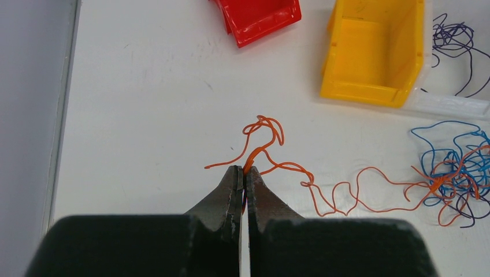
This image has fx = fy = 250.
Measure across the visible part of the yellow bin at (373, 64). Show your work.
Physical span: about 12.3 cm
Edge pixels: (329, 44), (423, 55)
Apparent span = sqrt((423 - 329)^2 + (55 - 44)^2) = 95 px
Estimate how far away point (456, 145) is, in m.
0.360
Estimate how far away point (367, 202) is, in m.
0.357
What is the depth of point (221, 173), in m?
0.391
